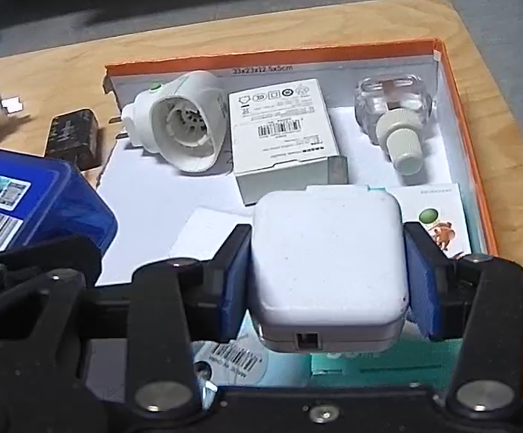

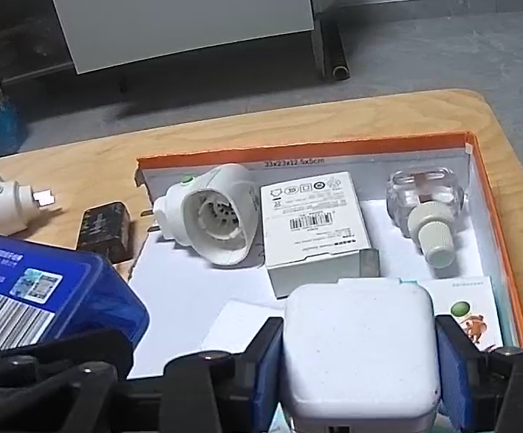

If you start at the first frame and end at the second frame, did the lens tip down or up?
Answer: Up
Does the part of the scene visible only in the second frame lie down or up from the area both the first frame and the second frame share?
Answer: Up
